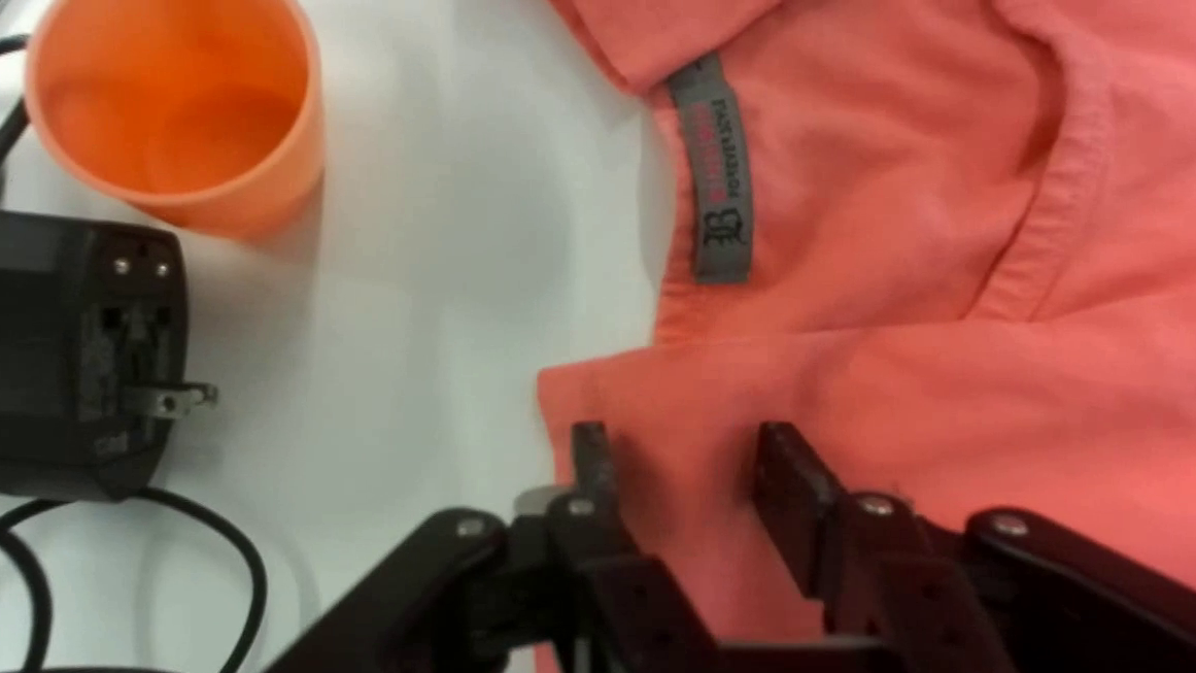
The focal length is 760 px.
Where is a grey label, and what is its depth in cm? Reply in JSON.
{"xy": [698, 86], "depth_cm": 17.6}
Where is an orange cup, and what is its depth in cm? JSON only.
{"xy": [172, 86], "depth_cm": 18.8}
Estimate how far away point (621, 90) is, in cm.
19.0
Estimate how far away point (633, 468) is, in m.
0.174
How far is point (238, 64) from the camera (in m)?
0.189
